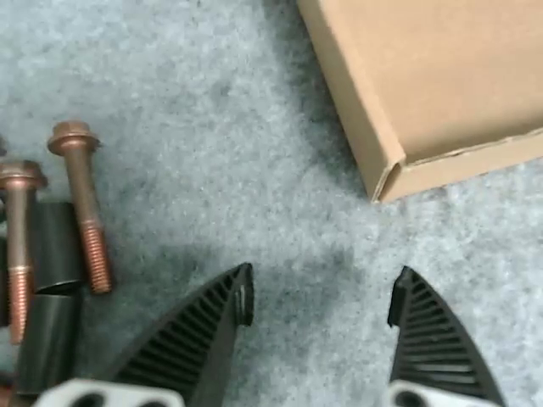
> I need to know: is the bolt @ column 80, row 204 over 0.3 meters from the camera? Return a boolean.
false
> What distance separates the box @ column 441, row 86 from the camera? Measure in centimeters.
16.0 centimeters
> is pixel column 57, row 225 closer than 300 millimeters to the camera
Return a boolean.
true
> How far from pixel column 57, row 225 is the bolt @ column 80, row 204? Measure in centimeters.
1.1 centimeters
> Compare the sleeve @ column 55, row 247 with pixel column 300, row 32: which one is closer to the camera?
the sleeve @ column 55, row 247
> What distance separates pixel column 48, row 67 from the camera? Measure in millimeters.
179 millimeters
